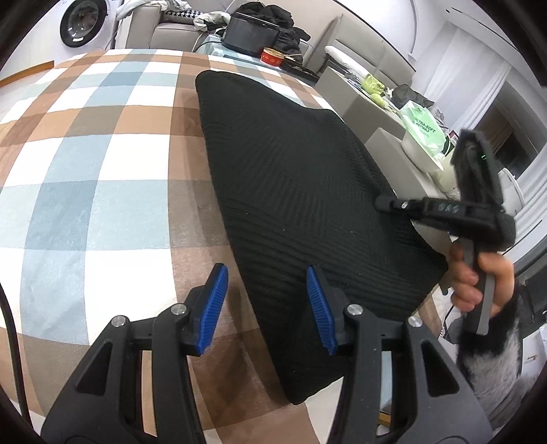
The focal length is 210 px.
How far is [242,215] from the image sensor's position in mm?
161

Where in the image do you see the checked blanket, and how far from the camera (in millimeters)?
(103, 164), 169 millimeters

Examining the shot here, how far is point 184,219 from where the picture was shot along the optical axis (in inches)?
7.04

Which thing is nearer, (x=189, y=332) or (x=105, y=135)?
(x=189, y=332)

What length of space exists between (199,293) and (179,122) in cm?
24.6

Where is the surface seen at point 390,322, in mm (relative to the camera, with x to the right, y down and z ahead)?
(53, 46, 70)

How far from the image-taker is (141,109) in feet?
0.790

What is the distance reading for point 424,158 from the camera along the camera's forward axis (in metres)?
0.424

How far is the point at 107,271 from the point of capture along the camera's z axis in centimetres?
12.5

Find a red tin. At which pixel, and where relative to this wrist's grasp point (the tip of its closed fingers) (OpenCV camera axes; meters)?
[274,56], offset (0.048, -0.978, 0.864)

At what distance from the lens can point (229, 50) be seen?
38.44 inches

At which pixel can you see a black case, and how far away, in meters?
(250, 34), 0.924 meters

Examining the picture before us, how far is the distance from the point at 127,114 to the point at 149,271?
0.747 feet

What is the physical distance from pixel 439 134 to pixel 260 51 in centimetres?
113.2

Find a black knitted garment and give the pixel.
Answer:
(301, 212)

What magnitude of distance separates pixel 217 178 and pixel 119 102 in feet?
0.790

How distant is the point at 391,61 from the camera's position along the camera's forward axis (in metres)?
2.231

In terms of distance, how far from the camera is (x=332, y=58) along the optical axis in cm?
194.0

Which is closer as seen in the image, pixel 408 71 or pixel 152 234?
pixel 152 234

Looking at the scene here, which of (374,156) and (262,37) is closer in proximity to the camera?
(374,156)

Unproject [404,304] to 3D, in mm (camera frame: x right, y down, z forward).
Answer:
(142, 91, 168)
